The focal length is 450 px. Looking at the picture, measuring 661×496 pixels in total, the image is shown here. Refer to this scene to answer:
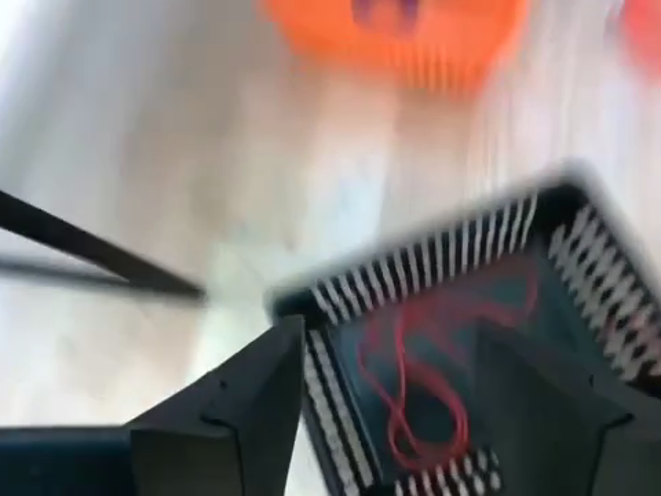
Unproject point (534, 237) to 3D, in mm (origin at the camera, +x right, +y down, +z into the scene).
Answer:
(113, -6, 243)

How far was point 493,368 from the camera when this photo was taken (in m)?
0.088

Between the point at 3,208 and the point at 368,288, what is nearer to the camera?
the point at 3,208

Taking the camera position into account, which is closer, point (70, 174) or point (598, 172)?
point (598, 172)

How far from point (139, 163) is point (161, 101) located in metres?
0.053

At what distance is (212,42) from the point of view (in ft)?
1.150

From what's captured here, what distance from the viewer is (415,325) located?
0.253m

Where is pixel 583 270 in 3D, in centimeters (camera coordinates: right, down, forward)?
(12.8, 1.2, 22.2)

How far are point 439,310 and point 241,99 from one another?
206 mm

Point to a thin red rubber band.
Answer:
(442,387)

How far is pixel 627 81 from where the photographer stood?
0.913 ft

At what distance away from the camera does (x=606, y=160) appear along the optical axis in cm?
26.6

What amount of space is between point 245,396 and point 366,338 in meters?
0.194

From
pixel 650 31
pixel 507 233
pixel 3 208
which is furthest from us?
pixel 650 31

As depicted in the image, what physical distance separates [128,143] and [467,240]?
25.4 cm

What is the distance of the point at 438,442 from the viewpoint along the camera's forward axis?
23.4cm

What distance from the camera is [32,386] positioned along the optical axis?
0.955 feet

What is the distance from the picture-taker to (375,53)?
0.299 m
